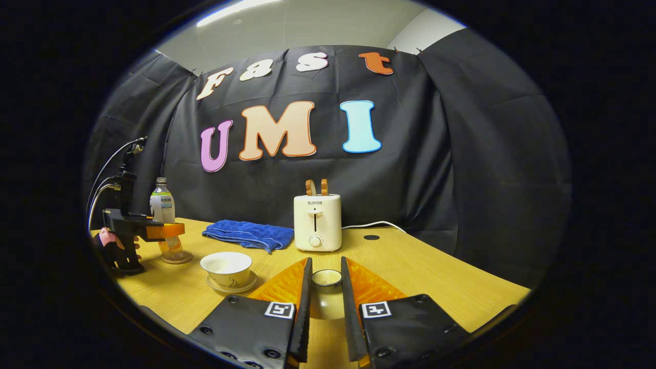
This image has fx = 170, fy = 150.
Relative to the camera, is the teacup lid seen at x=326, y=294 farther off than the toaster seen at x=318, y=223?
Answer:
No
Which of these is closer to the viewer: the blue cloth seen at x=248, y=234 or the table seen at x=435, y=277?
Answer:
table
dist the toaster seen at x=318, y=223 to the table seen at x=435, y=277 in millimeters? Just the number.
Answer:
307
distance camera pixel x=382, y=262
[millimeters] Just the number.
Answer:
325
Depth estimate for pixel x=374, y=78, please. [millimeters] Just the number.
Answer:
688
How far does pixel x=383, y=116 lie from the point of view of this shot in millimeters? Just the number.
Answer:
675
